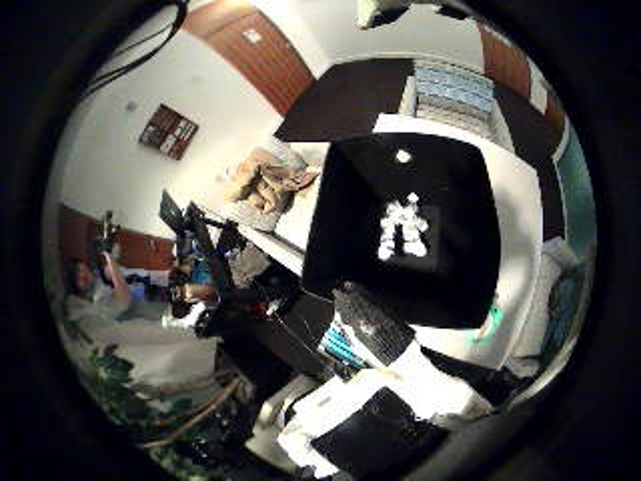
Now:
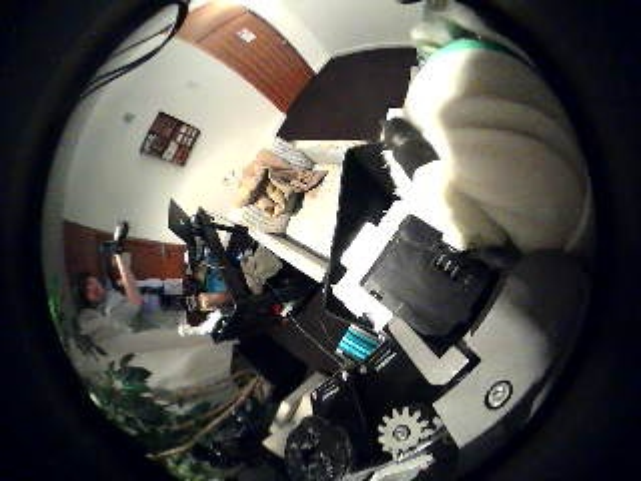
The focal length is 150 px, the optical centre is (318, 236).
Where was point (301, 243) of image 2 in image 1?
[290, 242]
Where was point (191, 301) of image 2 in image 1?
[175, 290]
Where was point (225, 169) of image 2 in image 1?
[220, 165]
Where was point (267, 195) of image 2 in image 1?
[258, 191]
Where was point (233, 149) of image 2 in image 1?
[230, 146]
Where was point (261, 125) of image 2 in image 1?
[260, 125]
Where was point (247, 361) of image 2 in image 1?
[230, 361]
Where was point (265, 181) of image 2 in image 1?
[257, 177]
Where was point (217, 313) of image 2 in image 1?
[201, 305]
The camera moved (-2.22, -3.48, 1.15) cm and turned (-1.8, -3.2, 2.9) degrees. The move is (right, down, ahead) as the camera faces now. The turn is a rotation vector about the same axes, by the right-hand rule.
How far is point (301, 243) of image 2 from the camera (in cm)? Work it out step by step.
Match in image 1: (290, 242)
Lens distortion: small
Corrected for the turn = (290, 242) rotated by (1.8, 3.2, -2.9) degrees = (299, 238)
Shift in y = 238 - 243 = -5 px, too small to triangulate
Depth by eye ≈ 102.0 cm
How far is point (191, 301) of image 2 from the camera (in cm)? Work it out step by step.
Match in image 1: (175, 290)
Lens distortion: too large to triangulate
Depth by eye ≈ 52.7 cm
